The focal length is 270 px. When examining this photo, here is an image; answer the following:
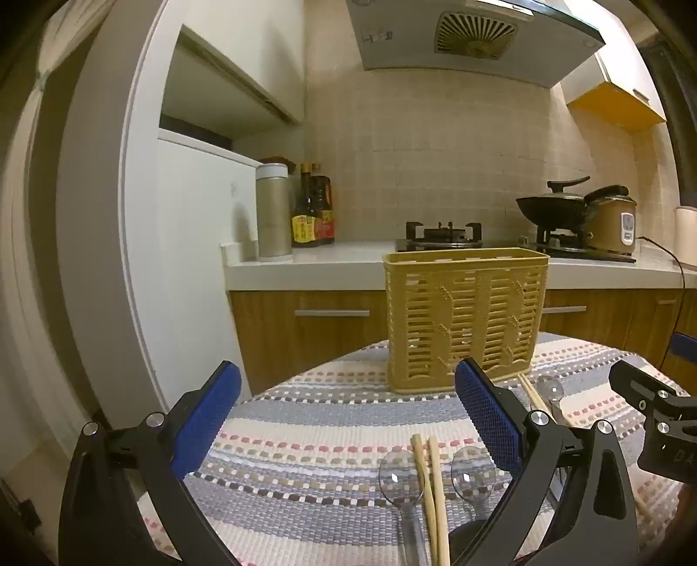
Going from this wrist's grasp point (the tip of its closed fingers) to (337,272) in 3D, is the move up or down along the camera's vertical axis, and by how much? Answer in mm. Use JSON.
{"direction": "up", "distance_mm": 64}

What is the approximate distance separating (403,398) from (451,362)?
0.214 feet

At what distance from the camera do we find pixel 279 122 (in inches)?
34.93

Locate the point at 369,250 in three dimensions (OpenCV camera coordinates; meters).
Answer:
(0.050, -0.095, 0.651)

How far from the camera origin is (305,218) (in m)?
0.790

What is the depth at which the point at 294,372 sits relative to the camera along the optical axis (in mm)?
553

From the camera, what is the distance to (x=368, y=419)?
24.2cm

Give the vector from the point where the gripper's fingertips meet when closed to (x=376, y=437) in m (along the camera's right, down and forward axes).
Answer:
(0.026, 0.101, 0.087)

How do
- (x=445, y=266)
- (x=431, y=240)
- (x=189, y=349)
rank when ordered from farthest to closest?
(x=431, y=240) → (x=189, y=349) → (x=445, y=266)

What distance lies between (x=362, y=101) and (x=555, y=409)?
3.766 ft

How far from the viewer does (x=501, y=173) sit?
88.2 centimetres

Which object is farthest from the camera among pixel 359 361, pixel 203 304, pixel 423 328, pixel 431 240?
pixel 431 240

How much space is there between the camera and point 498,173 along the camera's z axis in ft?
2.904

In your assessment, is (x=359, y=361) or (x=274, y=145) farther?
(x=274, y=145)

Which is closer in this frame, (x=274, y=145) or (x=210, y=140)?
(x=210, y=140)

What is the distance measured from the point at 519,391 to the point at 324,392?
0.224 meters

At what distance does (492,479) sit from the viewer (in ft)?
0.481

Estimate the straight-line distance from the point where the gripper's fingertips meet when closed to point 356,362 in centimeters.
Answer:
22.9

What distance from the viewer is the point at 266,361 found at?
56.1 centimetres

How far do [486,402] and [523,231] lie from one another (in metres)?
1.115

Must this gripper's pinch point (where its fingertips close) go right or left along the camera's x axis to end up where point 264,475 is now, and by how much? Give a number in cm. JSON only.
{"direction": "left", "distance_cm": 7.0}

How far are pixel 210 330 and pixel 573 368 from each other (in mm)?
601

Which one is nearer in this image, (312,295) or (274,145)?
(312,295)

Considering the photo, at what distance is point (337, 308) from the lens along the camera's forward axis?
1.621 ft

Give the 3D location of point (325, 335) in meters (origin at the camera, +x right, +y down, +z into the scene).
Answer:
(-0.045, 0.090, 0.515)

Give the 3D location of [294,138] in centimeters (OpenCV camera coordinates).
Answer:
(-22.2, -61.6, 95.9)

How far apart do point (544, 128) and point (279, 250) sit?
1.213 meters
